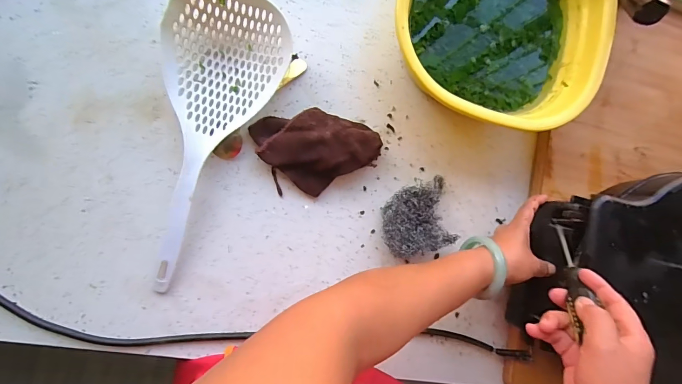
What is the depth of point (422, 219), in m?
0.43
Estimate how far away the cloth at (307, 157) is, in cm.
42.9
